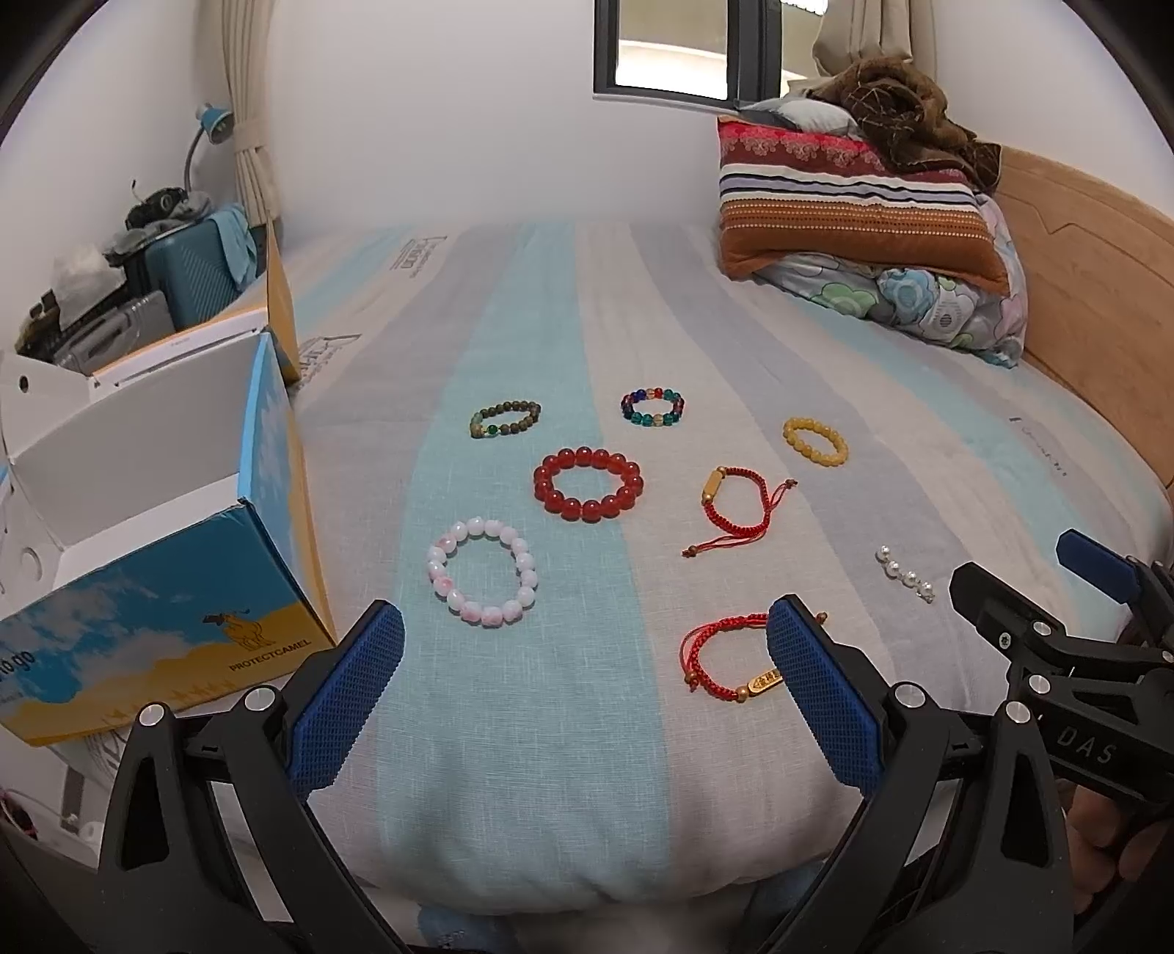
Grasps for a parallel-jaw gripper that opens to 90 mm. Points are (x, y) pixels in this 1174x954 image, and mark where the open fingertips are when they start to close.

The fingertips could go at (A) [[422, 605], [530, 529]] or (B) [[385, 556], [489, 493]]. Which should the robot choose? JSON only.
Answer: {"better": "A", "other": "misses"}

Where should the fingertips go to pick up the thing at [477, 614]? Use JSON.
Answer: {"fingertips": [[429, 609], [521, 527]]}

